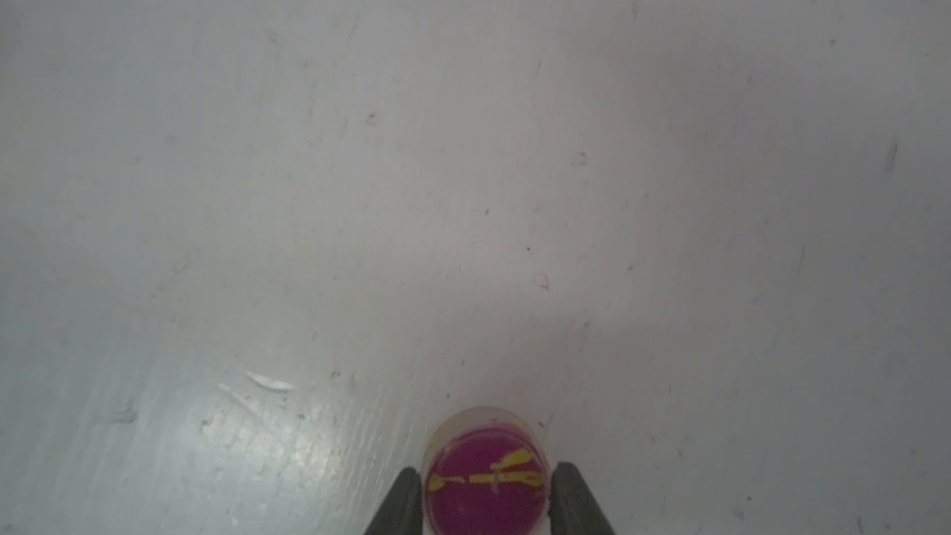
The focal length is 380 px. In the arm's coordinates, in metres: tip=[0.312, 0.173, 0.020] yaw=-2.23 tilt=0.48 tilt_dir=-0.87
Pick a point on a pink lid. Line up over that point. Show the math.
Pink lid: pixel (485, 497)
Spot straight below the gripper: (468, 486)
Gap right in the picture ≈ 0.002 m
Gap up in the picture ≈ 0.004 m
Picture right, in the arm's axes = (cos(yaw), sin(yaw)) = (cos(-2.23), sin(-2.23)) = (-0.612, -0.790)
Picture up, in the arm's axes = (-sin(yaw), cos(yaw)) = (0.790, -0.612)
Move = gap right × picture right + gap up × picture up = 0.002 × (-0.612, -0.790) + 0.004 × (0.790, -0.612) = (0.002, -0.004) m
New position = tip + move = (0.312, 0.173) + (0.002, -0.004) = (0.314, 0.169) m
Distance to move = √(0.002² + (-0.004)²) = 0.004 m
Lined up already (within 0.02 m)? 0.004 < 0.02, so yes
